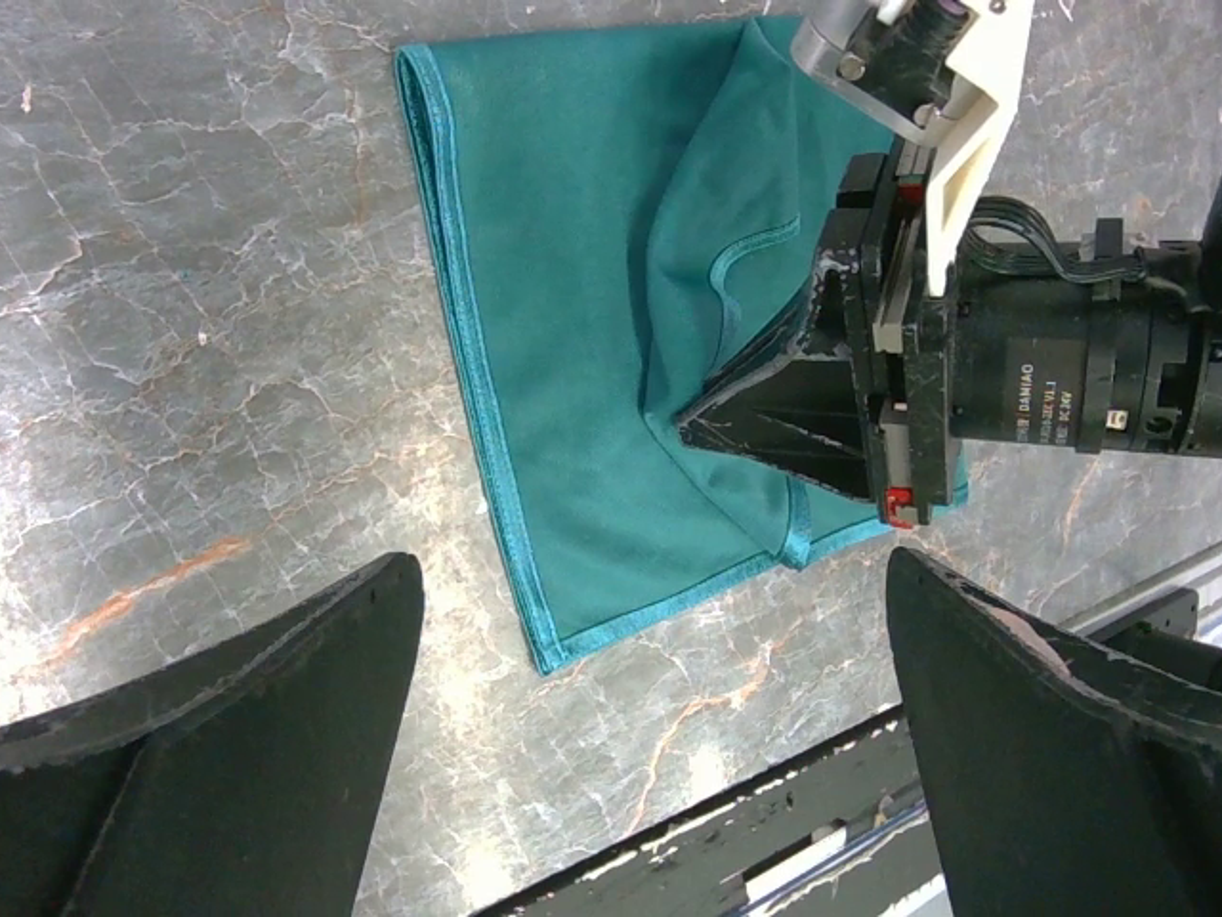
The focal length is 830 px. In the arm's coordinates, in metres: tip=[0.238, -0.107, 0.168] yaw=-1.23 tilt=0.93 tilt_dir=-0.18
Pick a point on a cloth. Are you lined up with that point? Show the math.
Cloth: at (632, 153)
Spot straight below the gripper: (397, 473)
Error right in the image ≈ 0.093 m
Error up in the image ≈ 0.117 m
Image right, in the arm's axes = (cos(yaw), sin(yaw)) = (cos(-1.23), sin(-1.23)) = (0.334, -0.942)
Image up, in the arm's axes = (-sin(yaw), cos(yaw)) = (0.942, 0.334)
Move = error right × image right + error up × image up = 0.093 × (0.334, -0.942) + 0.117 × (0.942, 0.334) = (0.141, -0.049) m
Target = tip + move = (0.238, -0.107) + (0.141, -0.049) = (0.379, -0.156) m
Distance to move = √(0.141² + (-0.049)²) = 0.149 m
Lined up (within 0.02 m)? 0.149 ≥ 0.02, so no
